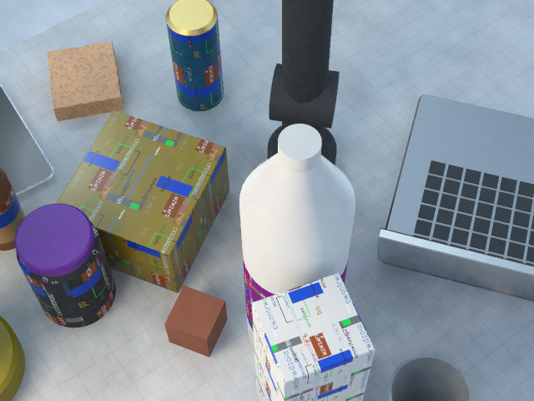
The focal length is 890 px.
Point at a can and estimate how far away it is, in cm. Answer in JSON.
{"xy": [195, 53], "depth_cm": 92.0}
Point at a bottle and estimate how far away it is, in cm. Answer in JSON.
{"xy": [294, 218], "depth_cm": 63.6}
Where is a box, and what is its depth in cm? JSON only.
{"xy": [311, 344], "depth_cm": 64.6}
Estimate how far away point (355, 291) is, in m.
0.891
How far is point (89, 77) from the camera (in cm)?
100.5
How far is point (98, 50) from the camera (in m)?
1.026
